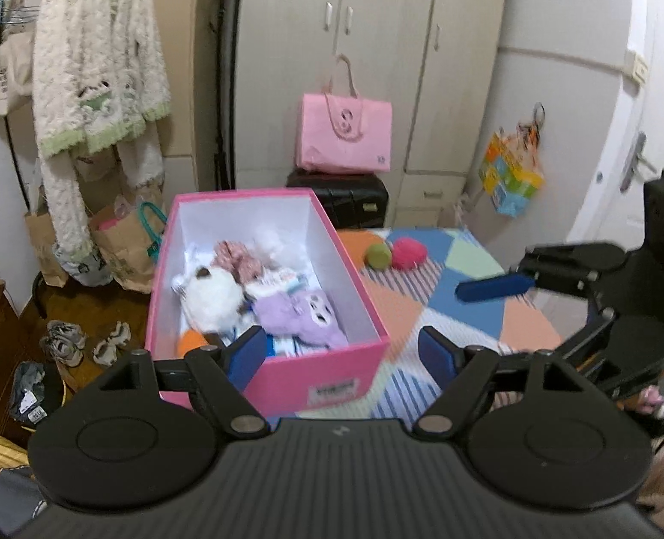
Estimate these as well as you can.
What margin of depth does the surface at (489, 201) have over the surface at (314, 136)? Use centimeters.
24 centimeters.
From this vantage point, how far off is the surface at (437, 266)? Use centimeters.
53 centimeters.
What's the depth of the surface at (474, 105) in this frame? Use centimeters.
114 centimeters.
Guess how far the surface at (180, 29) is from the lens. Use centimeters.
81 centimeters.
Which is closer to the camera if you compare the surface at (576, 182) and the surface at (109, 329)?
The surface at (576, 182).
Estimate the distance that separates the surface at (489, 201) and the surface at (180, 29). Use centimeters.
142 centimeters.
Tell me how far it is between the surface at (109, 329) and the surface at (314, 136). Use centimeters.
109 centimeters.
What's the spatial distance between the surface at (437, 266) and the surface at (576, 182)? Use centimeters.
67 centimeters.
